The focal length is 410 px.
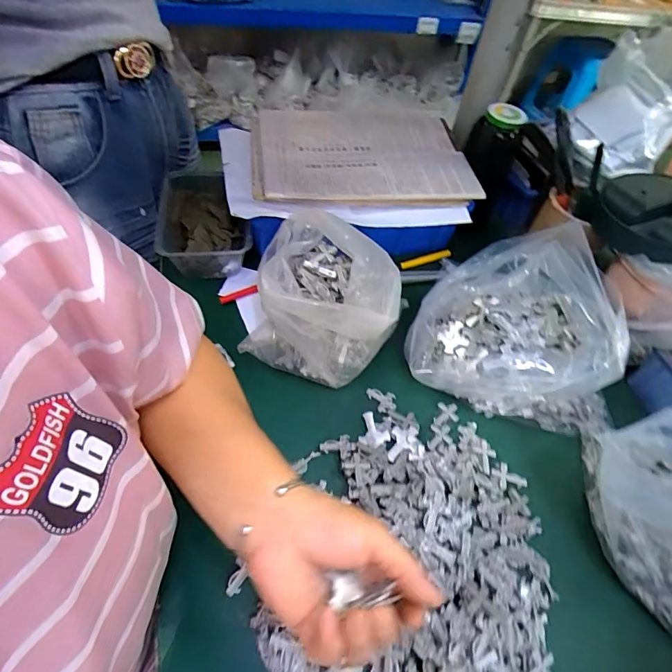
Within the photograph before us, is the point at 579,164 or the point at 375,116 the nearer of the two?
the point at 579,164

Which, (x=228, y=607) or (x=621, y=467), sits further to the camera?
(x=228, y=607)

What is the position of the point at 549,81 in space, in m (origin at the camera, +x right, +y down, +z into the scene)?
(1.091, -1.300, 2.104)

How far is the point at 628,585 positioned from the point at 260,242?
497mm

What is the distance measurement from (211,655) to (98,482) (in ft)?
0.63

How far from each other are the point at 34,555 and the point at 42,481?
0.04m

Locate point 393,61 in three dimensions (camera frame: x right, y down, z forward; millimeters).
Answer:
(277, -1315, 1973)

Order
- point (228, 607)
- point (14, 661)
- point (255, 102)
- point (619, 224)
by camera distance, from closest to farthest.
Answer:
point (14, 661) → point (228, 607) → point (619, 224) → point (255, 102)

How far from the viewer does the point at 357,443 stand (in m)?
0.41

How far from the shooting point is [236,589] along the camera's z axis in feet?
1.09

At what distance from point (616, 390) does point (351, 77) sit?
2064 mm

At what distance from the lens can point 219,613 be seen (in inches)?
12.83

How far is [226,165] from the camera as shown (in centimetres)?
51.7

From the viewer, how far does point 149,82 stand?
0.49 m

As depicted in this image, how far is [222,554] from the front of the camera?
0.34 m

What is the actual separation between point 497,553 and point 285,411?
236 millimetres

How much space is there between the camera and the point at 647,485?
0.28 meters

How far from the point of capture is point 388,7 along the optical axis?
5.986 feet

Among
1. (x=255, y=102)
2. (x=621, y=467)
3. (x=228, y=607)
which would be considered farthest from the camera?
(x=255, y=102)

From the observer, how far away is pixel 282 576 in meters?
0.24

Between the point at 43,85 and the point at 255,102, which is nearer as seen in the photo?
the point at 43,85

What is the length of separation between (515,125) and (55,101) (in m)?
0.52

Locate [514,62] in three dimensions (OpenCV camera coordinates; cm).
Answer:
(71.5, -109.8, 165.2)
